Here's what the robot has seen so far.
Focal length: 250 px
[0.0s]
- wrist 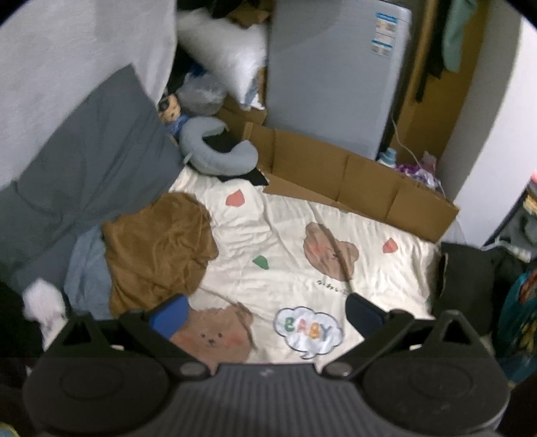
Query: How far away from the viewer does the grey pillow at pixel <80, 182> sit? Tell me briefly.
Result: It's about 501 mm away.
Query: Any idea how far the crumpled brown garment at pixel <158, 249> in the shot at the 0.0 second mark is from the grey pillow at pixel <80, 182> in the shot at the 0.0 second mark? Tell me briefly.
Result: It comes to 289 mm.
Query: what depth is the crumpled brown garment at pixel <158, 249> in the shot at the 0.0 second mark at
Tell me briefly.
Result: Approximately 575 mm.
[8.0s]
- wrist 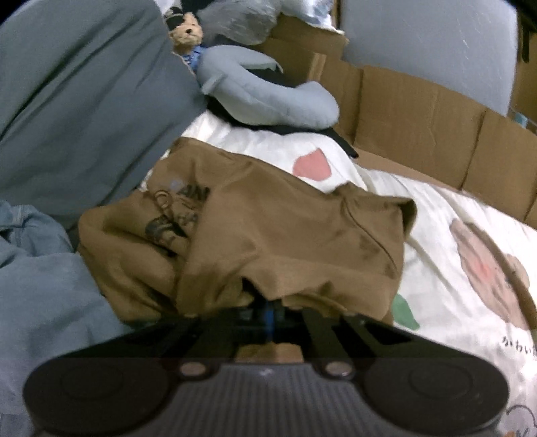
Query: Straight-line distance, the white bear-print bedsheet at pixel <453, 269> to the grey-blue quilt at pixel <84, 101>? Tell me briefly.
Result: Best guess: 561 mm.
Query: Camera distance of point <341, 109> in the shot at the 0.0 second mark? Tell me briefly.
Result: The depth is 721 mm.
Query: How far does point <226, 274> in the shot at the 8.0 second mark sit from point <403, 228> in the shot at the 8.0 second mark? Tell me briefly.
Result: 252 mm or so.
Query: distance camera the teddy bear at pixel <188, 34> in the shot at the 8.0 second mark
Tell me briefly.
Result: It's about 354 mm away.
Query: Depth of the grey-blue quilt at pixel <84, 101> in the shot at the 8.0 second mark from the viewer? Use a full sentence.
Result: The grey-blue quilt at pixel <84, 101> in the shot at the 8.0 second mark sits about 228 mm away.
